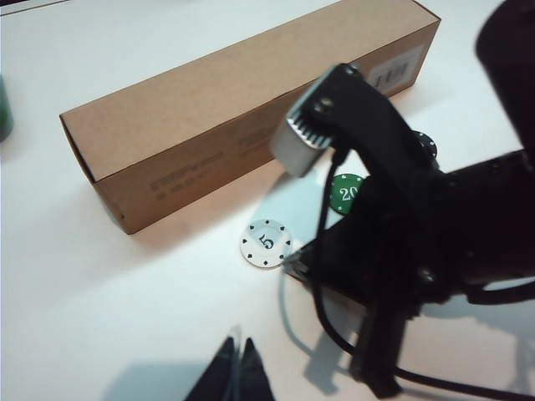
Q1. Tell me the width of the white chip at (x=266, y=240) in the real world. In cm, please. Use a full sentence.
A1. To grasp the white chip at (x=266, y=240), the gripper must open about 3.7 centimeters.

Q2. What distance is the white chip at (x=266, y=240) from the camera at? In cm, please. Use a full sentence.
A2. The white chip at (x=266, y=240) sits 28.0 centimeters from the camera.

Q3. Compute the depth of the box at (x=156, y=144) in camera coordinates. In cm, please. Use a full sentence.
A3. The estimated depth of the box at (x=156, y=144) from the camera is 23.7 centimeters.

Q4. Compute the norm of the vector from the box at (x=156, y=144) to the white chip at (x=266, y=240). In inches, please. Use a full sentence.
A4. The white chip at (x=266, y=240) lies at a distance from the box at (x=156, y=144) of about 4.0 inches.

